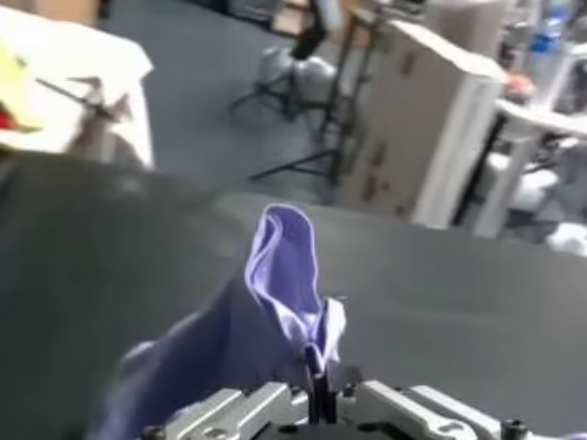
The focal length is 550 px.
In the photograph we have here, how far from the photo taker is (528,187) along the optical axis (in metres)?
2.961

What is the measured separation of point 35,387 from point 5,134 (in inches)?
13.78

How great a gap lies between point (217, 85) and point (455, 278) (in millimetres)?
3340

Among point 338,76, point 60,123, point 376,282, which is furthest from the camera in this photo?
point 338,76

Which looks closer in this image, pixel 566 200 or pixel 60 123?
pixel 60 123

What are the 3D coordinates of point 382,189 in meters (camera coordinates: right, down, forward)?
(0.280, -0.094, 1.709)

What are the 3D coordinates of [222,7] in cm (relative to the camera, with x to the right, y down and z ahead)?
(-80.6, -240.0, 625.6)

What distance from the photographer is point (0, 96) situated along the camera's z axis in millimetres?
584

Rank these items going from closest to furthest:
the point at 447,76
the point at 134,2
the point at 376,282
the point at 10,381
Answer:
the point at 10,381
the point at 376,282
the point at 447,76
the point at 134,2

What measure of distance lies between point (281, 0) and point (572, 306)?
560.5 centimetres

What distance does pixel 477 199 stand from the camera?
9.914 feet

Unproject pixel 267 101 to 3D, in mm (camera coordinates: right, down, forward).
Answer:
(-176, -784, 3666)

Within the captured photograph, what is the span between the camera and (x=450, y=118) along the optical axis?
135.9cm

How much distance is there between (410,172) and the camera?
5.045 feet

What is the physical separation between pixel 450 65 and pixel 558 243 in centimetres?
125.0

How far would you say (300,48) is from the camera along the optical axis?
371.4cm

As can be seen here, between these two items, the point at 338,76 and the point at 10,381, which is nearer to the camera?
the point at 10,381

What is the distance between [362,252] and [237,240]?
139 mm

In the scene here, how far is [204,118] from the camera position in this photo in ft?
10.130

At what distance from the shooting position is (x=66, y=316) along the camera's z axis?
40.0cm

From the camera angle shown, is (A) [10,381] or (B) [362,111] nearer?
(A) [10,381]

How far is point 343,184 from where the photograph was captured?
6.922 ft

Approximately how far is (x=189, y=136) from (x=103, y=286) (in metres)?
2.458
